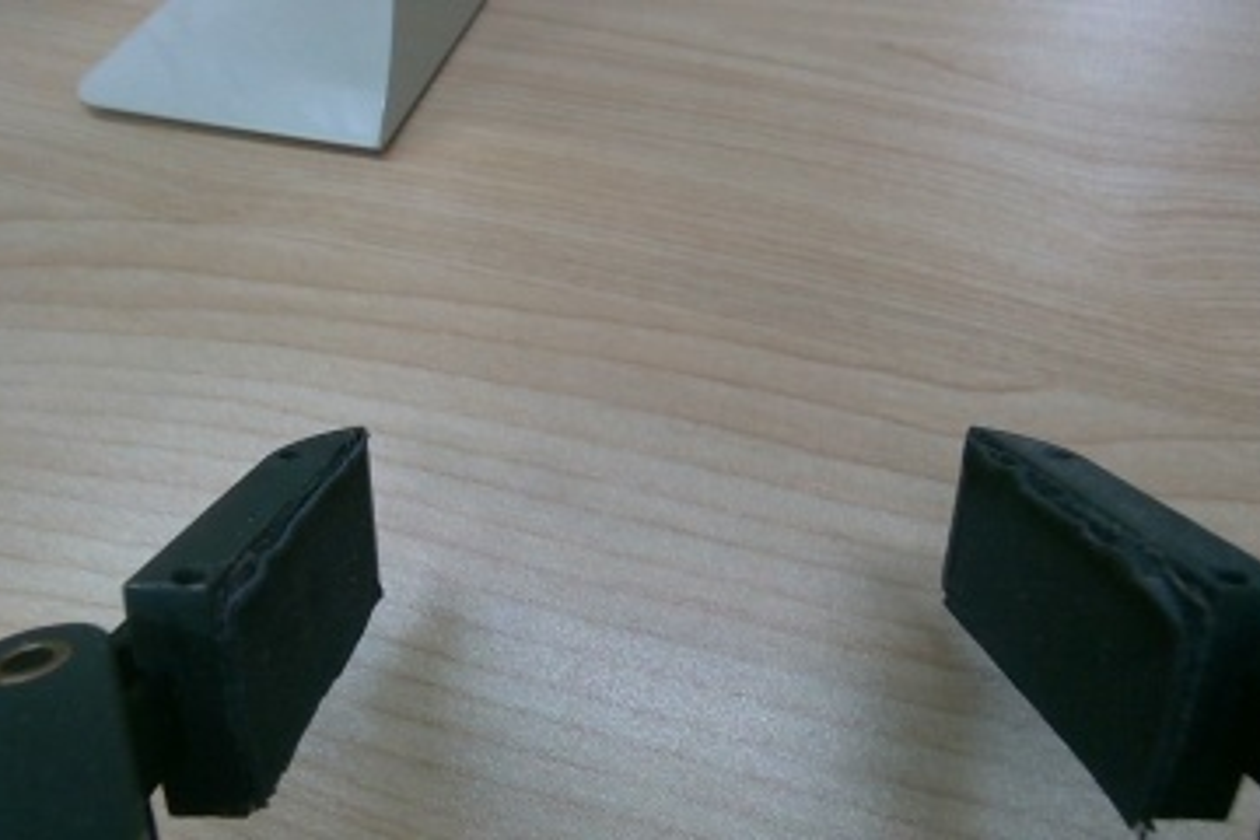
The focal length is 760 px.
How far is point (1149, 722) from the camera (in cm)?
6.2
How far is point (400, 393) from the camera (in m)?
0.133
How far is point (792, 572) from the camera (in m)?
0.113
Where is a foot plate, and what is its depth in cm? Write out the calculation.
Position in the image: (292, 61)
Edge pixels: (85, 77), (432, 77)
Size in the image = 432 - 85 = 347 px
True size ≈ 8.5 cm
Distance from the camera = focal length * true size / size in the image = 760 * 8.5 / 347 = 18.6 cm
